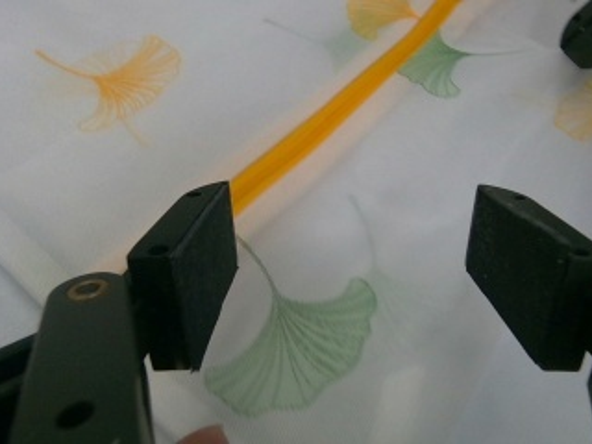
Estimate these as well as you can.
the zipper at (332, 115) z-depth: 15.8 cm
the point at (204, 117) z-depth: 15.9 cm
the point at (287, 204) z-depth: 14.2 cm
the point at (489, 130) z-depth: 15.6 cm
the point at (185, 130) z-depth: 15.7 cm
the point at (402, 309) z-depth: 12.5 cm
